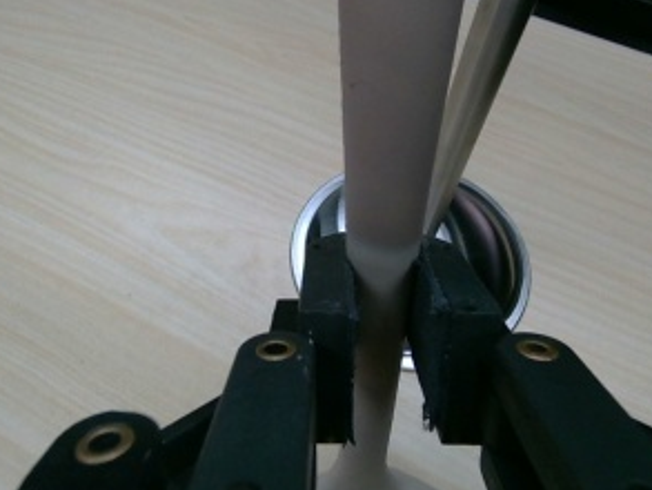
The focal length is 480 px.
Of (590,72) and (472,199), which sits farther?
(590,72)

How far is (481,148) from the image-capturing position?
1.174 feet

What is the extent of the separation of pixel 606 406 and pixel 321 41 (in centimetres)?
41.2

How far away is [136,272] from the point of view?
0.944 feet

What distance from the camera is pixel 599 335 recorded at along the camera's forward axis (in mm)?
282

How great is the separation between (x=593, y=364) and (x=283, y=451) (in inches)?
10.76

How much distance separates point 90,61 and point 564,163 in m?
0.379

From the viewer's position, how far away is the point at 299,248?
293mm

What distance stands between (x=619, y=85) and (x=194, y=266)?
381 millimetres

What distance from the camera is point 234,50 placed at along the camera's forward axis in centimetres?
40.6

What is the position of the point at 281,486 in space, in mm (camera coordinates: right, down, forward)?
(-5, 25, 49)

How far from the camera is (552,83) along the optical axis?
1.322ft

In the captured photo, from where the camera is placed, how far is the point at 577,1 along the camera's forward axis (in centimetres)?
100.4

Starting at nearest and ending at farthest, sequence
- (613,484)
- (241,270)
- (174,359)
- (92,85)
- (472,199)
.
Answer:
1. (613,484)
2. (174,359)
3. (241,270)
4. (472,199)
5. (92,85)

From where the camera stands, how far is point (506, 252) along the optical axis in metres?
0.302

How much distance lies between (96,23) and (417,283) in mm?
435

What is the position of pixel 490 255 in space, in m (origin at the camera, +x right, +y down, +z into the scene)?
(0.103, 0.006, 0.301)

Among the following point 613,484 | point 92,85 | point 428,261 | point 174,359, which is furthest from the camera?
point 92,85

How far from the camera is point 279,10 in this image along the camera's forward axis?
1.444 feet

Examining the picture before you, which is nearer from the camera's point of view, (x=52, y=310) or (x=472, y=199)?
(x=52, y=310)

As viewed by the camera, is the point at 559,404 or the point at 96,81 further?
the point at 96,81

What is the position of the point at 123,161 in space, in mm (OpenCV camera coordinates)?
(-140, -58, 336)

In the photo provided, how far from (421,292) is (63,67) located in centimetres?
40.0
